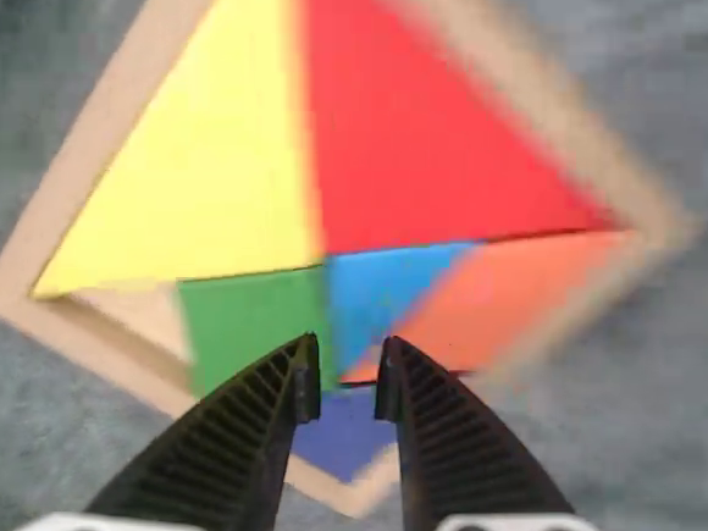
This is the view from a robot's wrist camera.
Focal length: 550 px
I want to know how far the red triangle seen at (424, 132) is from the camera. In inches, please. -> About 4.7 in.
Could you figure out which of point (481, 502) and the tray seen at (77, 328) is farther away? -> The tray seen at (77, 328) is deeper.
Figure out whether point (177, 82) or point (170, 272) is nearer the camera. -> Point (177, 82) is closer.
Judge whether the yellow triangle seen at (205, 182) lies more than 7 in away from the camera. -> nope
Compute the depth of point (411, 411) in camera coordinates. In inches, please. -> Roughly 4.0 in from the viewpoint.
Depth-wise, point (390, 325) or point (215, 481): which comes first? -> It looks like point (215, 481) is nearer.
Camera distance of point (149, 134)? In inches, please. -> Close to 4.7 in.
